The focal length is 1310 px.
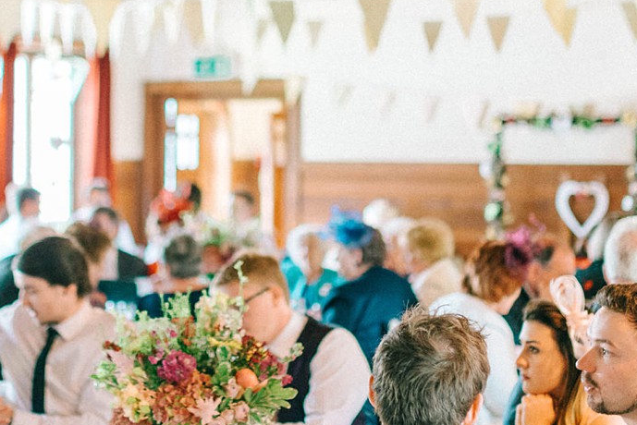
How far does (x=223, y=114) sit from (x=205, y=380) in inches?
542

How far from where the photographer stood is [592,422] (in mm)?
3076

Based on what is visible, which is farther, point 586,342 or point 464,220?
point 464,220

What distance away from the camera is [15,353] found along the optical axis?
3.93 m

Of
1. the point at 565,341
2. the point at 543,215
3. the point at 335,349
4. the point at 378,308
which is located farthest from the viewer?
the point at 543,215

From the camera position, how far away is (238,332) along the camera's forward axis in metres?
2.79

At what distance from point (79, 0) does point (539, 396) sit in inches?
352

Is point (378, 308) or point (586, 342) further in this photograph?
point (378, 308)

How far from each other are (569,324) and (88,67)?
370 inches

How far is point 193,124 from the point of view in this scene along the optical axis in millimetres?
14071

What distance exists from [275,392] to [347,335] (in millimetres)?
1134

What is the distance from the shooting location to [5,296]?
5441 mm

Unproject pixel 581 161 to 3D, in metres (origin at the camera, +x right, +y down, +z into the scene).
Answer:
(2.13, -0.42, 10.75)

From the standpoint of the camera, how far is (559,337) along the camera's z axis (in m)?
3.19

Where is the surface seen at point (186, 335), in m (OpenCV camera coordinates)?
(-0.28, 0.26, 2.75)

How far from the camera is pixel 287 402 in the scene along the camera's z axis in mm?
2862

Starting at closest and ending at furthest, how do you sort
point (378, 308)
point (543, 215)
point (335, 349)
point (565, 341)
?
point (565, 341)
point (335, 349)
point (378, 308)
point (543, 215)

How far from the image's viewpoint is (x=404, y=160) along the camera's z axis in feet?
37.6

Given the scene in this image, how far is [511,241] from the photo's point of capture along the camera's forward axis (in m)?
4.96

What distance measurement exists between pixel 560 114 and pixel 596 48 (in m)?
0.60

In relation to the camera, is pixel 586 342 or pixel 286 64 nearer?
pixel 586 342

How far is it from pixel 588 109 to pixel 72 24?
4.58 metres

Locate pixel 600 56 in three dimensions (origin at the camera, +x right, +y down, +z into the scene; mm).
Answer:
(2256, -1256, 10615)
